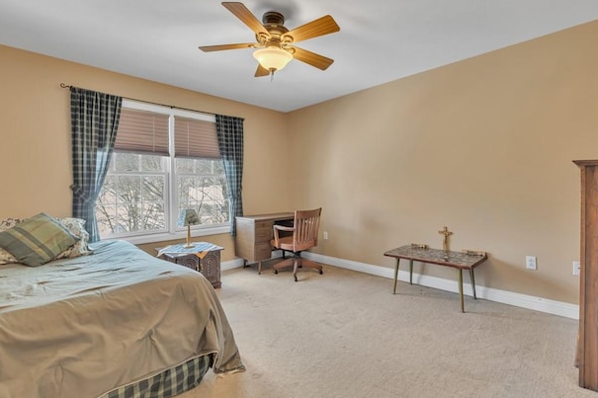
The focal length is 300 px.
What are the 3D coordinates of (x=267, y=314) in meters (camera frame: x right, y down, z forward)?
(-0.29, 1.05, 2.78)

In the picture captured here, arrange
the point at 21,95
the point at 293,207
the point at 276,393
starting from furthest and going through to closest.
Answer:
the point at 293,207
the point at 21,95
the point at 276,393

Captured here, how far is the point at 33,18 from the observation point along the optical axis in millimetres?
2319

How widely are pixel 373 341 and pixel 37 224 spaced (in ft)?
9.22

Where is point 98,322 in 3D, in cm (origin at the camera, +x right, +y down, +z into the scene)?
(-95, 59, 146)

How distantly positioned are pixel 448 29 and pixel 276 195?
3266 millimetres

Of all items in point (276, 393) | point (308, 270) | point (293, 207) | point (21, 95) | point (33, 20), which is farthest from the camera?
point (293, 207)

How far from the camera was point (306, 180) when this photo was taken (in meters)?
4.83

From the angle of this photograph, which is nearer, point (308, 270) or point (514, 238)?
point (514, 238)

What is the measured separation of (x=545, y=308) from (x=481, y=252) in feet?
2.19

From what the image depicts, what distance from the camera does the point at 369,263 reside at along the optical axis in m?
4.03

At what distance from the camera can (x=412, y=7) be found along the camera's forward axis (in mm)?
2203

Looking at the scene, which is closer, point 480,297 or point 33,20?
point 33,20

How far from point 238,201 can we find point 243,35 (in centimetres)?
235

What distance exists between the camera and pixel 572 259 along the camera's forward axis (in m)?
2.56

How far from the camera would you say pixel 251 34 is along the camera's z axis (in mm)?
2601

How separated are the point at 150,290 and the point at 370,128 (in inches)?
127

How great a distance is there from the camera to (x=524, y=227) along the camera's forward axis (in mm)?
2791

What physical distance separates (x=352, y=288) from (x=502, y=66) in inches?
106

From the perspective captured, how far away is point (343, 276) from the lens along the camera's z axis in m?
3.92

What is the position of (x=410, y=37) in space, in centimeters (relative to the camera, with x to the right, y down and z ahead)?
(97, -141, 262)

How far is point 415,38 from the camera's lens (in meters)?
2.64
